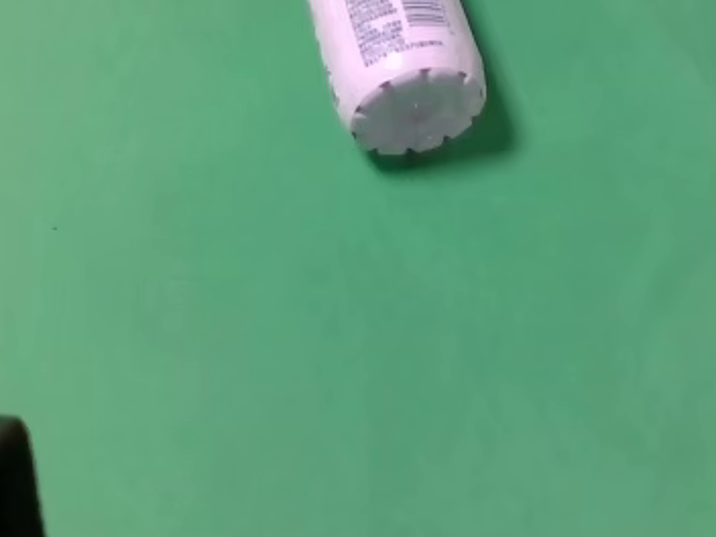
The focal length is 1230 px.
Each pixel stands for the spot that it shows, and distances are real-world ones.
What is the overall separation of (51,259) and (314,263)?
7.8cm

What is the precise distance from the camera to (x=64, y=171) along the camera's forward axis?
389mm

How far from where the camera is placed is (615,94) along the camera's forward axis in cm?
40.3

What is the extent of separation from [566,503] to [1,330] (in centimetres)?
17.0

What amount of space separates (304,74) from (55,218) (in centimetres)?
9.0

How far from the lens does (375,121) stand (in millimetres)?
372

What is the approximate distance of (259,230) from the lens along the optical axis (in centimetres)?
38.2

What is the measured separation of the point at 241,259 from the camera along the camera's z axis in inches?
14.90

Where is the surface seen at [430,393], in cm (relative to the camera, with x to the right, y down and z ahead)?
(2.1, 3.6, 36.3)

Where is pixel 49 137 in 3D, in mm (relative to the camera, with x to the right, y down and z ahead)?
(-96, -41, 394)

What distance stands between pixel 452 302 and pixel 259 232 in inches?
2.48

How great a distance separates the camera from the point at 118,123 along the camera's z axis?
396 mm

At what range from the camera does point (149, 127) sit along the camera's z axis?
39.5 cm

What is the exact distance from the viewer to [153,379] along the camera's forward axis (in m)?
0.364

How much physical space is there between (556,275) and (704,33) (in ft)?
0.348

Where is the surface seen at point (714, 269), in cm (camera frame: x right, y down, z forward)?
(11.1, 0.0, 38.0)

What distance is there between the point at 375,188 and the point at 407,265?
0.092 feet

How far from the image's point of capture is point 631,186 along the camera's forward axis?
0.390m
